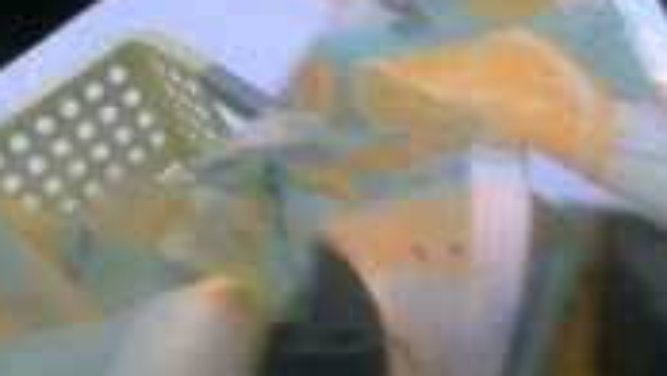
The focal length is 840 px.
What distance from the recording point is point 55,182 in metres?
0.449

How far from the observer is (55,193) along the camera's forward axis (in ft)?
1.480

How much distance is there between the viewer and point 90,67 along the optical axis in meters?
0.440

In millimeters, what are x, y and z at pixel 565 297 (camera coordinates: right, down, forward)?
(28, 13, 96)

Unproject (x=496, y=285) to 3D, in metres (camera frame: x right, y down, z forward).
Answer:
(0.018, 0.011, 0.091)

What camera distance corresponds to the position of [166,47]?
1.409 ft

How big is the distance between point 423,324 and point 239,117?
12.47 inches

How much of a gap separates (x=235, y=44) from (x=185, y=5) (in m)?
0.069

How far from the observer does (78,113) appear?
0.445 meters

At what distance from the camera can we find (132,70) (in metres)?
0.452

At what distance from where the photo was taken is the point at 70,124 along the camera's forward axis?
1.458 ft

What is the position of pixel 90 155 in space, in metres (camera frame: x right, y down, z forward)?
(-0.126, -0.017, 0.456)

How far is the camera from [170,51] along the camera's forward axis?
426 mm

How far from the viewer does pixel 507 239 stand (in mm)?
92
